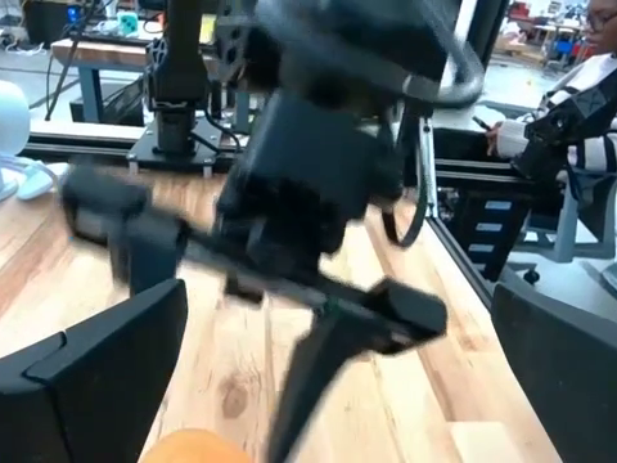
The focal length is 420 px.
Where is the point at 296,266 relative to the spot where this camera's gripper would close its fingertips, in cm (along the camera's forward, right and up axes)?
(7.9, -1.4, 0.4)

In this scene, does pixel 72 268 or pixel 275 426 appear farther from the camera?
pixel 72 268

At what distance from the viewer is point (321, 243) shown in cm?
18.4

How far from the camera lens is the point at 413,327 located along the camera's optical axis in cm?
20.1

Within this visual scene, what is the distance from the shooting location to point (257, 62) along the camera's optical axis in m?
0.20

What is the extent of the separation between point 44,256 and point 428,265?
44.3 cm

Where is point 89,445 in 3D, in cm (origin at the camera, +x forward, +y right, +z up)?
(6.7, -3.6, -3.5)

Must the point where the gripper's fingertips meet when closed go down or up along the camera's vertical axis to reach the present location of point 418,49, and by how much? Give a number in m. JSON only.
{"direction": "up", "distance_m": 0.101}

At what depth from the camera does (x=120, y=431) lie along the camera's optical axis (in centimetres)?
7.6

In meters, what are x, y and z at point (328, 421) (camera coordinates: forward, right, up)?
(0.312, 0.015, -0.143)

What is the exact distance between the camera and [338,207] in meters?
0.17

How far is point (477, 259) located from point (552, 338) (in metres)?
0.79

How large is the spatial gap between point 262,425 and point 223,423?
0.095ft

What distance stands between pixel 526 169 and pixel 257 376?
67.2cm

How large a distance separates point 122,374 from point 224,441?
0.24 m

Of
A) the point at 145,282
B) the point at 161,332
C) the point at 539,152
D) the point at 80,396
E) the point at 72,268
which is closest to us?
the point at 80,396

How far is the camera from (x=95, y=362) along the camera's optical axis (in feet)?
0.22

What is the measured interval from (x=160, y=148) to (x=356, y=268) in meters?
0.38

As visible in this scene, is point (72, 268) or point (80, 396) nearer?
point (80, 396)

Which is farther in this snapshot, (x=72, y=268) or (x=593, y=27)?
(x=593, y=27)

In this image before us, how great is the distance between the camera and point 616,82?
2.248 ft

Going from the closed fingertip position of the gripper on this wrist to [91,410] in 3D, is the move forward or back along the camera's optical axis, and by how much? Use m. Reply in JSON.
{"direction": "back", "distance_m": 0.042}

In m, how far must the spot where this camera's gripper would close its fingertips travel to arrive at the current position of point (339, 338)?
0.09

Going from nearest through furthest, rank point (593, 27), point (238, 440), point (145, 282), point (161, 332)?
point (161, 332)
point (145, 282)
point (238, 440)
point (593, 27)

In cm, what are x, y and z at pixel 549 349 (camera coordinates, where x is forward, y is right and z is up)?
(8.6, 5.0, -2.4)

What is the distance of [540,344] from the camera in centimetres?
8.9

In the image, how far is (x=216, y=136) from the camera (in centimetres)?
74.9
